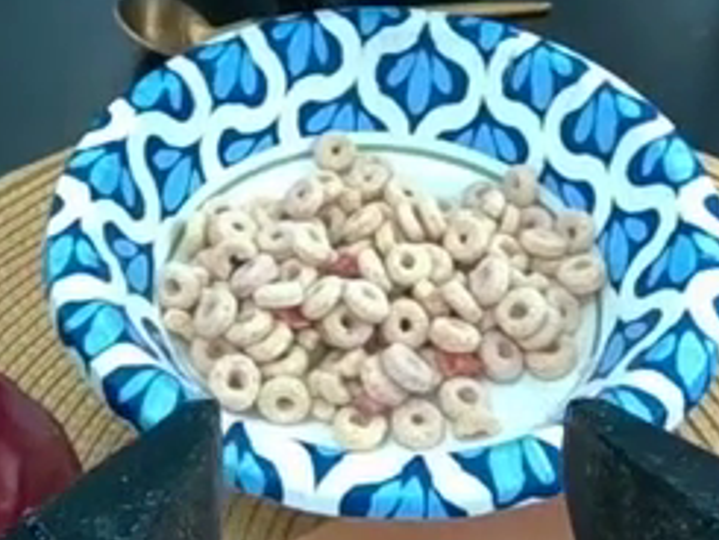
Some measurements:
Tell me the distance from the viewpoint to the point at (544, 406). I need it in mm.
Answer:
260 mm or so.
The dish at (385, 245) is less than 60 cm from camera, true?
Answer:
Yes
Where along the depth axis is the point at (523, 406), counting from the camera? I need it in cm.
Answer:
Looks like 26.2 cm.
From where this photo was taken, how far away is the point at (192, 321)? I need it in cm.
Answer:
Around 26.4 cm.
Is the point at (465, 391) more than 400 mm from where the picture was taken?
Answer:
No
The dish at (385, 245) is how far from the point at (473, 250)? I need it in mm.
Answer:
26 mm or so.
